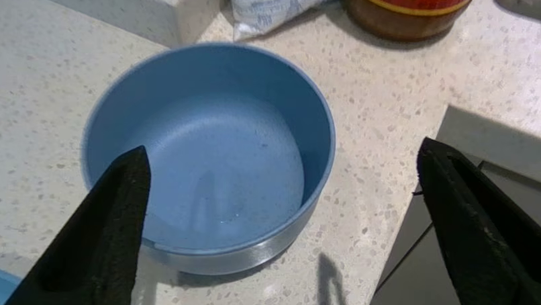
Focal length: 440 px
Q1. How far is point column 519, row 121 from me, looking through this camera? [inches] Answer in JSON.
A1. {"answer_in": 10.1}

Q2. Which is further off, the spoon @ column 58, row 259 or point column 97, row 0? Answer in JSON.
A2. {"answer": null}

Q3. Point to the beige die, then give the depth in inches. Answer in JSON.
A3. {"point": null, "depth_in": null}

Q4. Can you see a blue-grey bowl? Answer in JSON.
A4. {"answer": true}

